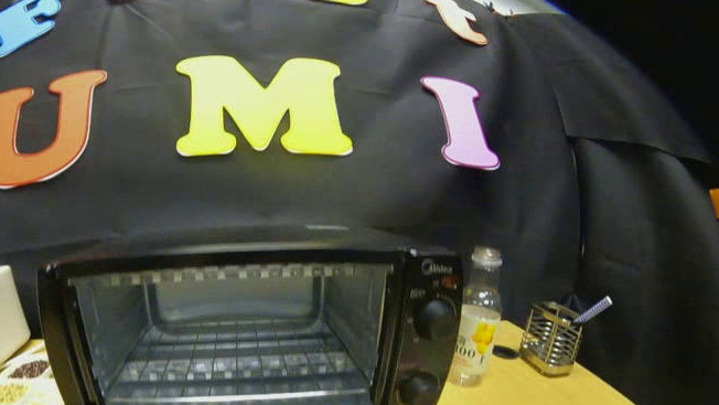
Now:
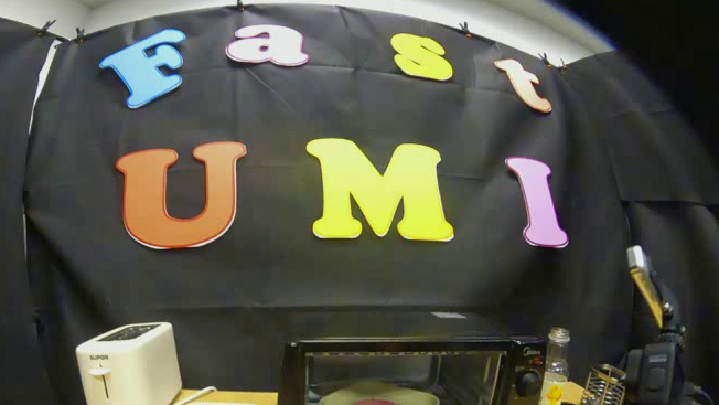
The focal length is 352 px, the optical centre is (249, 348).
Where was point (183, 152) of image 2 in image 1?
[39, 88]
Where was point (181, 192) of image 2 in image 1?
[32, 126]
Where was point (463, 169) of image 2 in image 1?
[368, 84]
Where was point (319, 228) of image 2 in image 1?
[183, 146]
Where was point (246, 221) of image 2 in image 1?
[101, 147]
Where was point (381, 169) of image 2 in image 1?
[264, 82]
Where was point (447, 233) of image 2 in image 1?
[343, 146]
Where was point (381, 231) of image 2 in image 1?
[260, 144]
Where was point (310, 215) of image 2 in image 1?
[174, 133]
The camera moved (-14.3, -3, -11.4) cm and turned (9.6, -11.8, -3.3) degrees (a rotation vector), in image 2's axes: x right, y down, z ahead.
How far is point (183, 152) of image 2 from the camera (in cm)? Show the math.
In image 1: (39, 88)
Lens distortion: too large to triangulate
Depth ≈ 74.2 cm
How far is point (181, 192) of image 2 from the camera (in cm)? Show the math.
In image 1: (32, 126)
Lens distortion: too large to triangulate
Depth ≈ 76.8 cm
